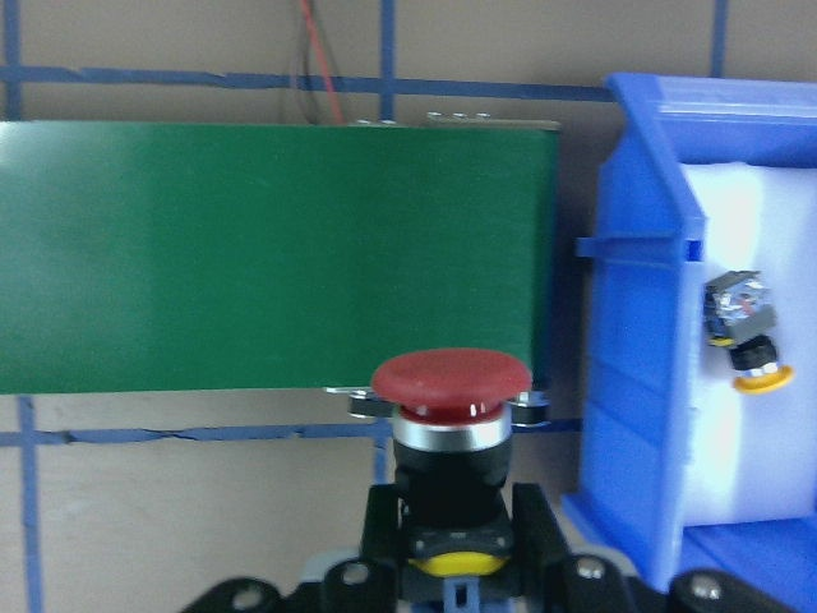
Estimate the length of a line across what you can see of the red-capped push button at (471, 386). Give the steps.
Physical size ~ 4.0 cm
Opposite edges: (373, 386), (530, 386)
Apparent size = 530 - 373 = 157 px
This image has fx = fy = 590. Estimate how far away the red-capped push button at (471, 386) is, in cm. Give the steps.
Depth = focal length * physical size / apparent size = 590 * 4.0 / 157 = 15.0 cm
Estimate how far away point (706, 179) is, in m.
0.393
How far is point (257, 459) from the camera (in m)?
0.416
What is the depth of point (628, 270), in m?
0.355
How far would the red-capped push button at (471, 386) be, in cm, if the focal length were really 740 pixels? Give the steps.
Depth = focal length * physical size / apparent size = 740 * 4.0 / 157 = 18.9 cm
